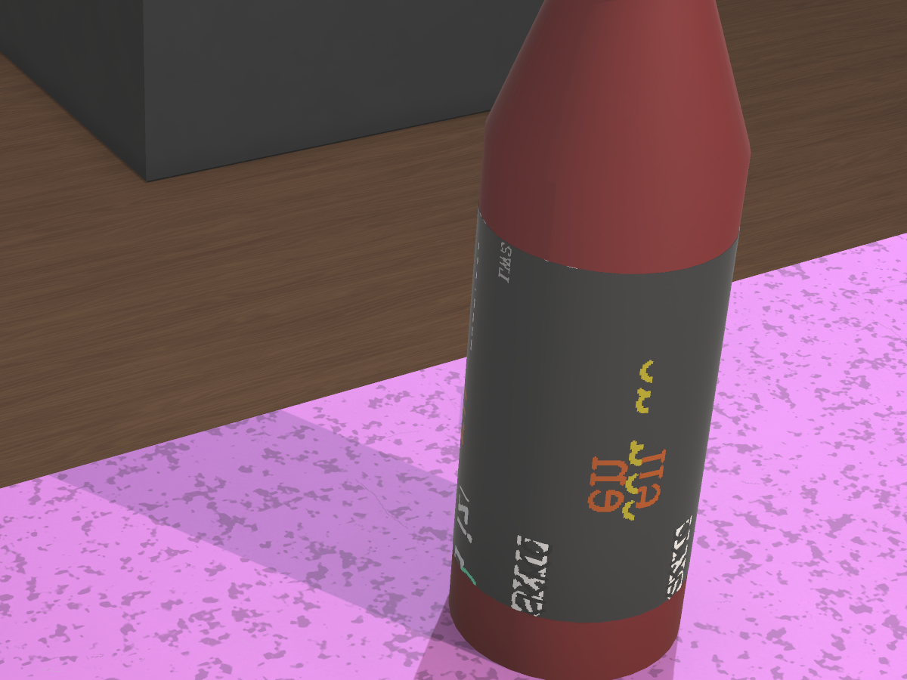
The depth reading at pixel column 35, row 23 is 2.49 m.
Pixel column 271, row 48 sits 2.32 m from the camera.
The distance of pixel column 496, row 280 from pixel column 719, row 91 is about 0.05 m.
